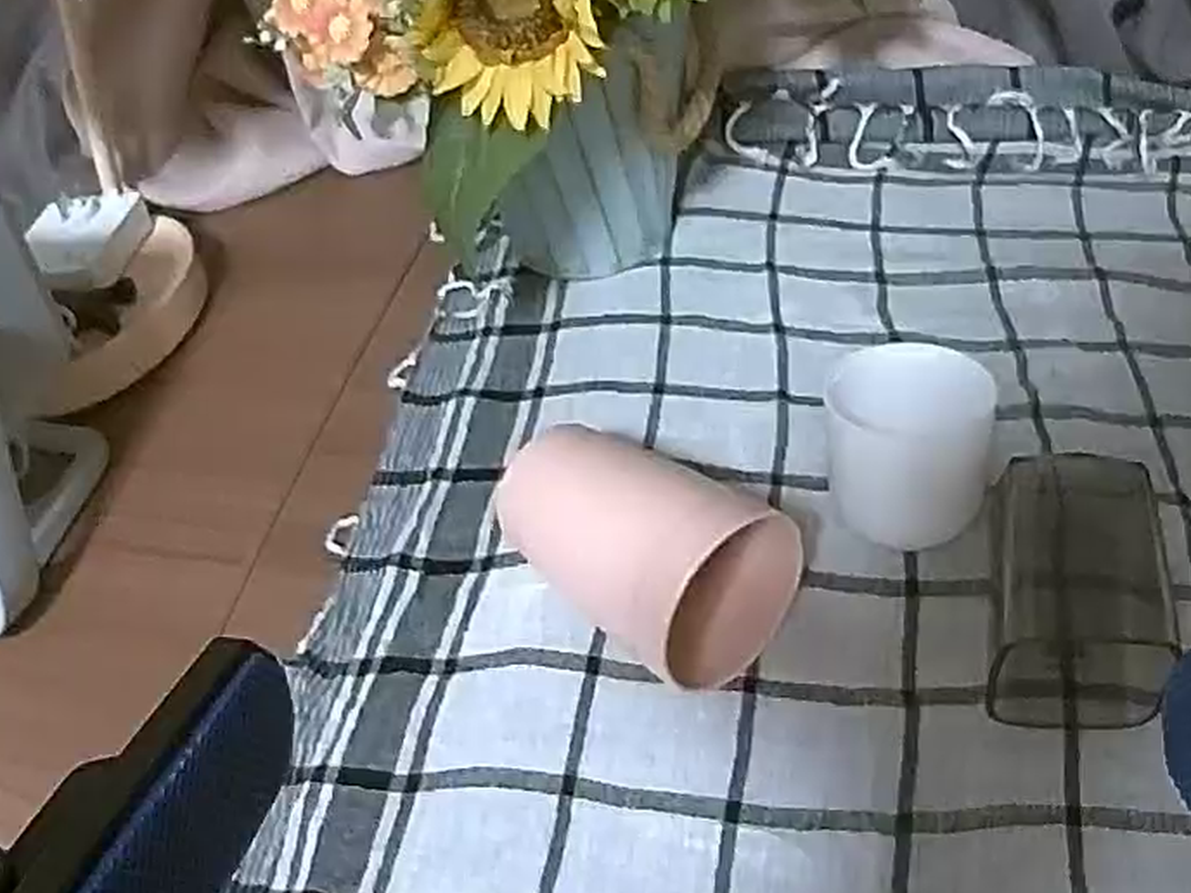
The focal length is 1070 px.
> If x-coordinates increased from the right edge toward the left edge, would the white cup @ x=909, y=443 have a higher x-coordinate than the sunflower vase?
no
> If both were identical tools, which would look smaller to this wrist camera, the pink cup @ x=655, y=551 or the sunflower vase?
the sunflower vase
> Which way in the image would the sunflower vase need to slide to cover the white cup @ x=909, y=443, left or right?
right
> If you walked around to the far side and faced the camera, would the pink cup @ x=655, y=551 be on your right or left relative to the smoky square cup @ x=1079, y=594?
right
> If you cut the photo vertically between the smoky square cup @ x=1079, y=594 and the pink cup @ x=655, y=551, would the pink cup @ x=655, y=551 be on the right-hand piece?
no
